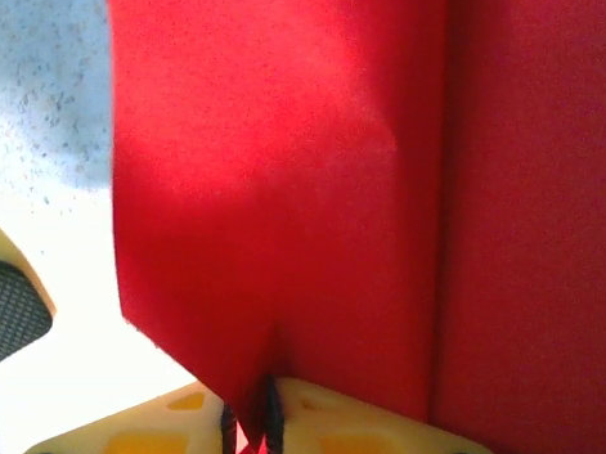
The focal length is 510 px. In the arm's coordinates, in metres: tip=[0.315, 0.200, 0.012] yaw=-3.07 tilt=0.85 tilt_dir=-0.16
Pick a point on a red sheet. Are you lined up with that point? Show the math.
Red sheet: at (282, 26)
Where the gripper would land if lowered straight down: (280, 385)
Offset right in the picture ≈ 0.010 m
Offset up in the picture ≈ 0.064 m
Picture right, in the arm's axes = (cos(yaw), sin(yaw)) = (cos(-3.07), sin(-3.07)) = (-0.997, -0.072)
Picture up, in the arm's axes = (-sin(yaw), cos(yaw)) = (0.072, -0.997)
Move = offset right × picture right + offset up × picture up = 0.010 × (-0.997, -0.072) + 0.064 × (0.072, -0.997) = (-0.005, -0.065) m
Goal = tip + move = (0.315, 0.200) + (-0.005, -0.065) = (0.310, 0.135) m
Length of the move = √((-0.005)² + (-0.065)²) = 0.065 m
Lined up (within 0.02 m)? 0.065 ≥ 0.02, so no
